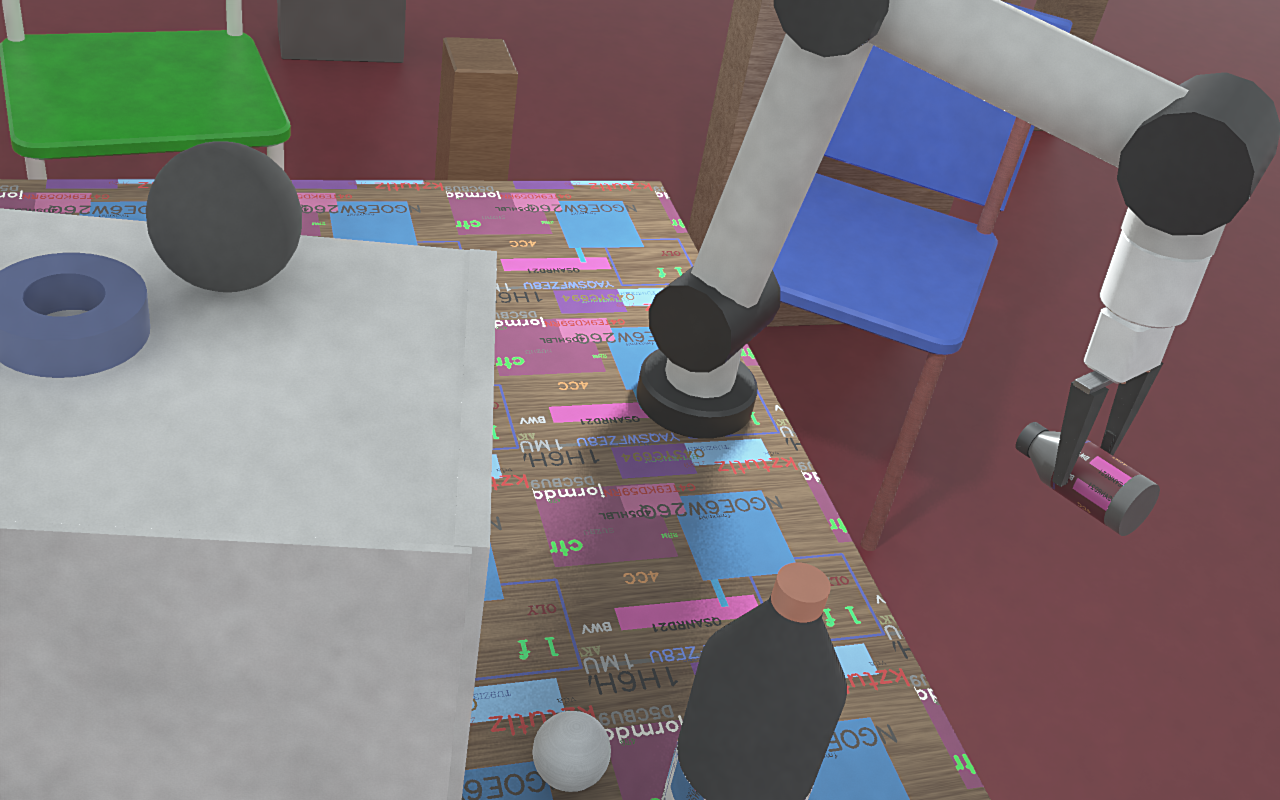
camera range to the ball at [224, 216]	551 mm
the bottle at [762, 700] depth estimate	725 mm
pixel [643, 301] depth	1473 mm
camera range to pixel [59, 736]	538 mm
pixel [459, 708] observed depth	551 mm
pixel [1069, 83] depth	954 mm
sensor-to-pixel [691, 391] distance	1287 mm
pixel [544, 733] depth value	932 mm
